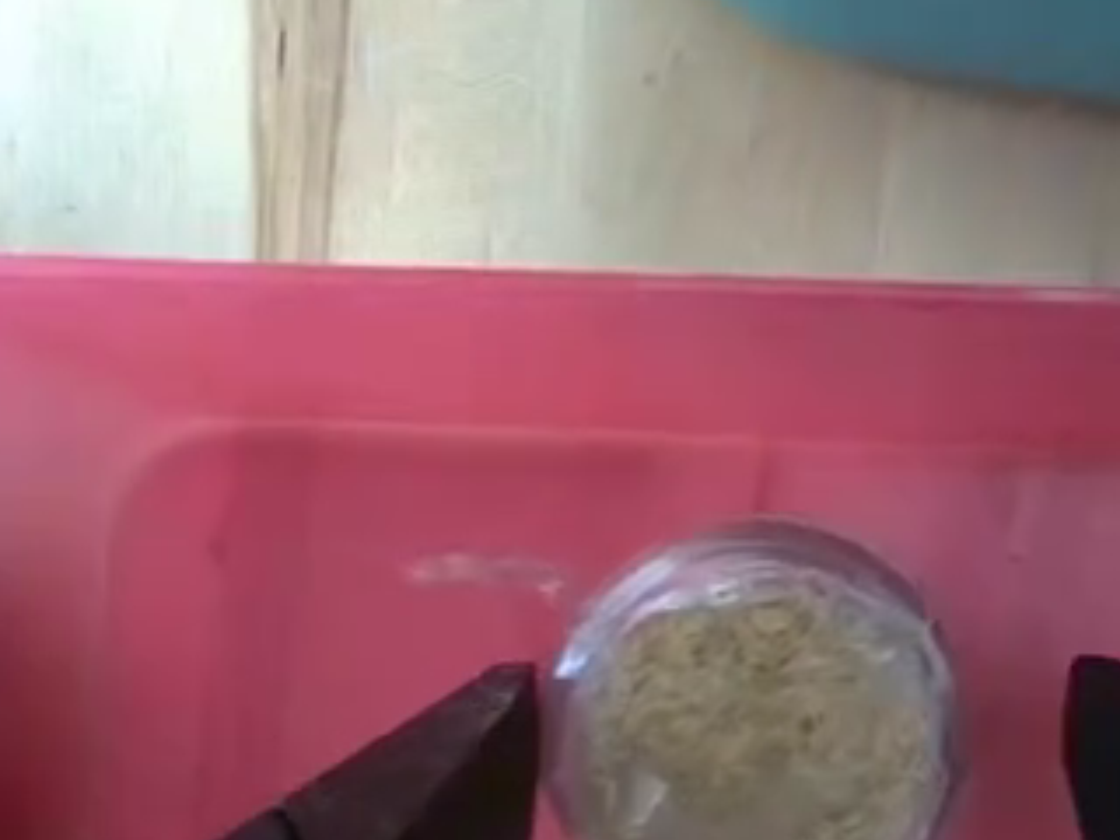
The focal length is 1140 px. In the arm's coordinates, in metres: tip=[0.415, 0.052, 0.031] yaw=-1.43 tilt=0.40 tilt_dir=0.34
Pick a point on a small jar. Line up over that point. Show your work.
Small jar: at (750, 705)
Spot straight below the gripper: (807, 705)
Offset right in the image ≈ -0.005 m
Offset up in the image ≈ 0.002 m
Image right, in the arm's axes = (cos(yaw), sin(yaw)) = (cos(-1.43), sin(-1.43)) = (0.140, -0.990)
Image up, in the arm's axes = (-sin(yaw), cos(yaw)) = (0.990, 0.140)
Move = offset right × image right + offset up × image up = -0.005 × (0.140, -0.990) + 0.002 × (0.990, 0.140) = (0.001, 0.005) m
Goal = tip + move = (0.415, 0.052) + (0.001, 0.005) = (0.416, 0.057) m
Distance to move = √(0.001² + 0.005²) = 0.005 m
Lined up before the move (within 0.02 m)? 0.005 < 0.02, so yes
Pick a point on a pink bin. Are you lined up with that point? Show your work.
Pink bin: at (278, 484)
Spot straight below the gripper: (807, 705)
Offset right in the image ≈ -0.073 m
Offset up in the image ≈ 0.024 m
Image right, in the arm's axes = (cos(yaw), sin(yaw)) = (cos(-1.43), sin(-1.43)) = (0.140, -0.990)
Image up, in the arm's axes = (-sin(yaw), cos(yaw)) = (0.990, 0.140)
Move = offset right × image right + offset up × image up = -0.073 × (0.140, -0.990) + 0.024 × (0.990, 0.140) = (0.014, 0.076) m
Goal = tip + move = (0.415, 0.052) + (0.014, 0.076) = (0.429, 0.128) m
Distance to move = √(0.014² + 0.076²) = 0.077 m
Lined up (within 0.02 m)? 0.077 ≥ 0.02, so no
